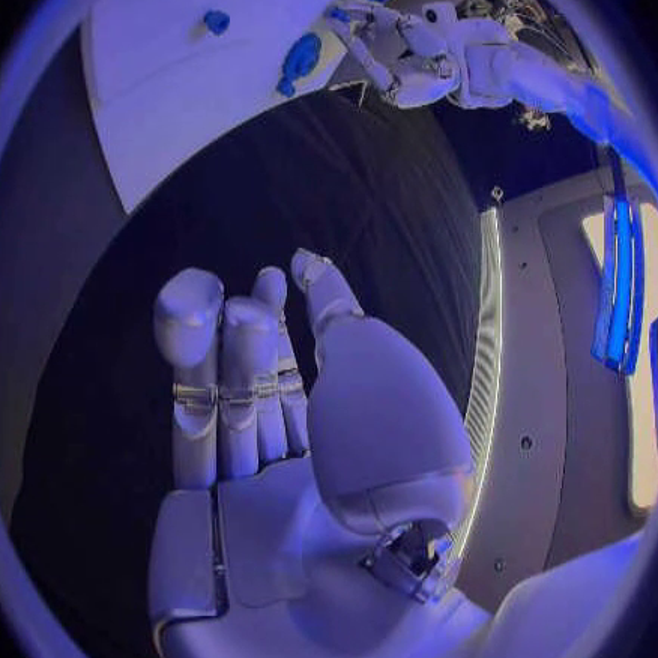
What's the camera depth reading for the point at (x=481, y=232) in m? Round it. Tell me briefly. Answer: I'd estimate 2.3 m.
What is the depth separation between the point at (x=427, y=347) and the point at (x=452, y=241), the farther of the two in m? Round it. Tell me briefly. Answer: By about 0.4 m.
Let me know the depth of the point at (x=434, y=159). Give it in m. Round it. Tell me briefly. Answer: The depth is 1.5 m.
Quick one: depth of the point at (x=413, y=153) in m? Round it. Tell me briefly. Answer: Around 1.2 m.
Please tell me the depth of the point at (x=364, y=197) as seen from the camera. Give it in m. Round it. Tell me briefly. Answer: The depth is 0.9 m.
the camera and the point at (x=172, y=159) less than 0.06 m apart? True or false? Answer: False.
